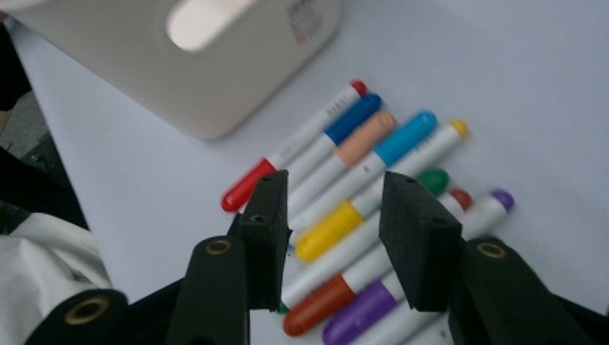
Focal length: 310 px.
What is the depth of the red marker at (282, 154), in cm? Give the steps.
Actual span ≈ 13.4 cm
Edges: (223, 209), (362, 82)
Apparent span = √((362 − 223)² + (209 − 82)²) = 188 px
Distance = focal length × actual span / apparent span = 310 × 13.4 / 188 = 22.1 cm
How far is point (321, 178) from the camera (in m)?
0.207
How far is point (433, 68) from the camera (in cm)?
22.6
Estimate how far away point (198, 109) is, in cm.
21.0
